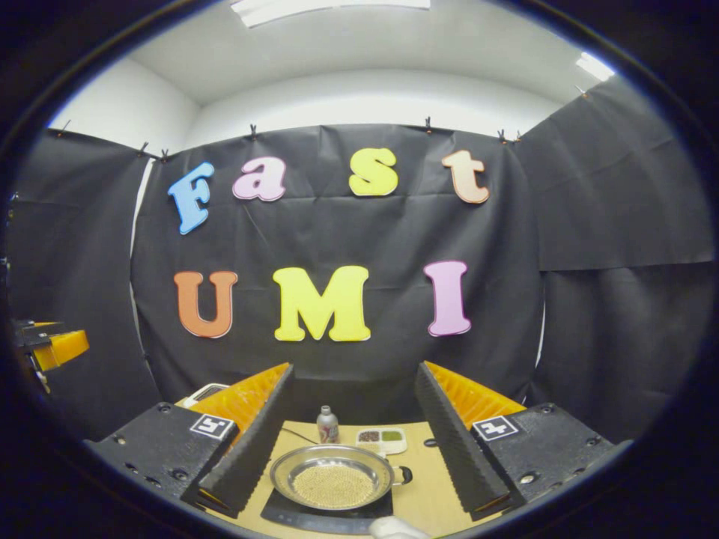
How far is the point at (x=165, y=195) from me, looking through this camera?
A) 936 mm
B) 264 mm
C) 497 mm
A)
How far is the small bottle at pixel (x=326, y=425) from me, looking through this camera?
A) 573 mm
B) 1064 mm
A)
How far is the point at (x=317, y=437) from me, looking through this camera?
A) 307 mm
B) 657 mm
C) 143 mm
B)
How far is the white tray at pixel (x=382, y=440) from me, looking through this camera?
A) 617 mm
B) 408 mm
A)
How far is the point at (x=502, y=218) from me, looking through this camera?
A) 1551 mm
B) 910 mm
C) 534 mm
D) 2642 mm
B)
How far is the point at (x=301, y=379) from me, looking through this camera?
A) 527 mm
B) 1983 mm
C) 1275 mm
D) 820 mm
D)
